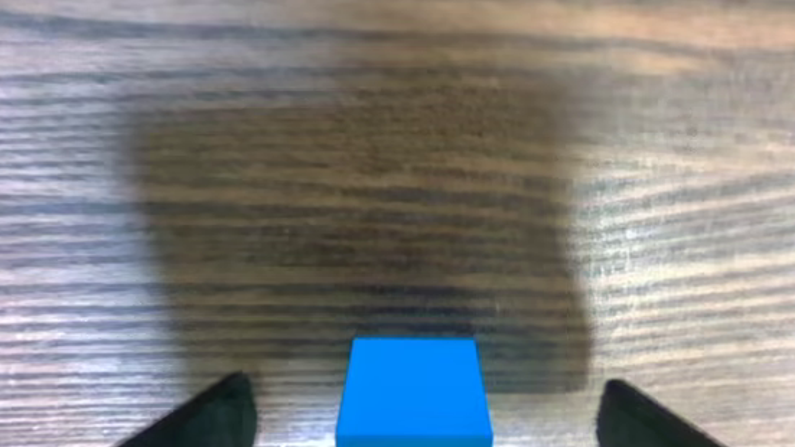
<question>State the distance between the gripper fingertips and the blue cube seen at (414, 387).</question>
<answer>Close to 1.6 cm.</answer>
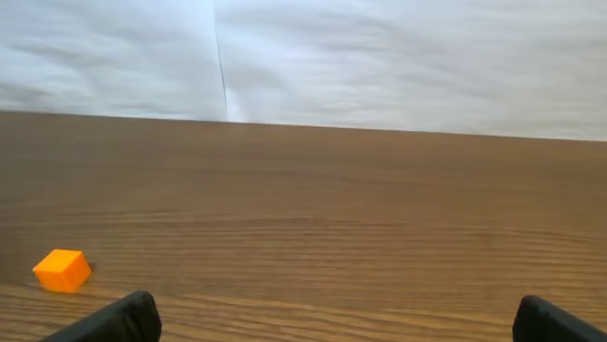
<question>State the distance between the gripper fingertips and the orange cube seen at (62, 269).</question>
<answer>Close to 31.8 cm.</answer>
